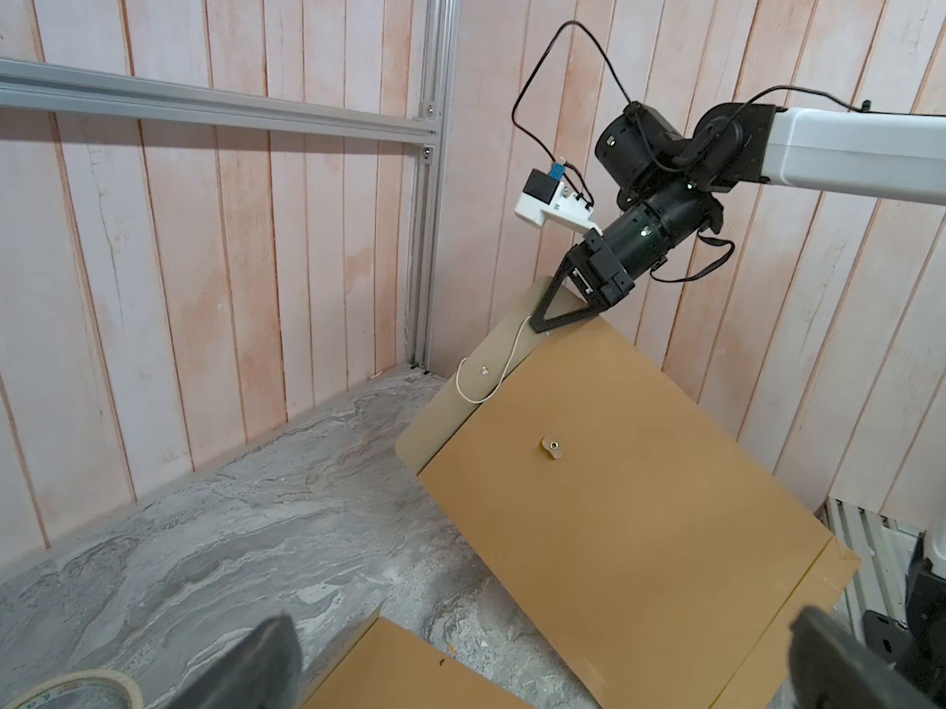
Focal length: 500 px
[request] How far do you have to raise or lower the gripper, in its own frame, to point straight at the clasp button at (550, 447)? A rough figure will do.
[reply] down by 8 inches
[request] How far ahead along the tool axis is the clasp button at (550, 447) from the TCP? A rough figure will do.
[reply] 13 inches
